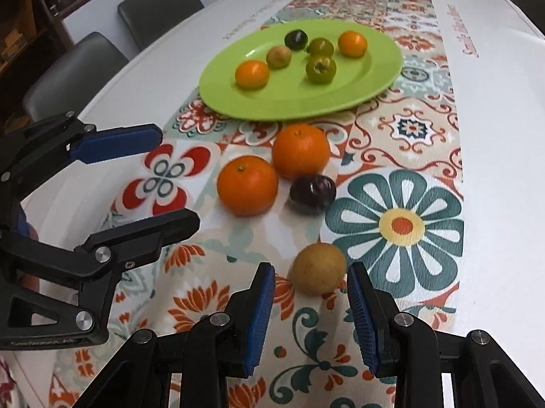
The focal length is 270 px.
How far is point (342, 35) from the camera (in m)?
0.249
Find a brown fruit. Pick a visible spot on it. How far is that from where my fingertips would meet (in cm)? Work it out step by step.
Where the fingertips would meet: at (313, 270), depth ≈ 12.9 cm
Brown fruit: at (319, 268), depth ≈ 12.8 cm
Ahead = object depth - fingertip depth = 12.8 - 12.9 = -0.1 cm
Right of the fingertips ≈ 0.3 cm
Down from the fingertips ≈ -0.1 cm
Total distance = sqrt(ahead^2 + right^2 + down^2) = sqrt((-0.1)^2 + 0.3^2 + (-0.1)^2) = 0.3 cm
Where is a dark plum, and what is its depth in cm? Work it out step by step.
Location: (312, 193)
Edge pixels: (289, 195), (336, 195)
Size in pixels = 336 - 289 = 47 px
True size ≈ 2.8 cm
Distance = focal length * true size / size in pixels = 270 * 2.8 / 47 = 16.1 cm
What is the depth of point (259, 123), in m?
0.225
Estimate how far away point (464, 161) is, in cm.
17.9
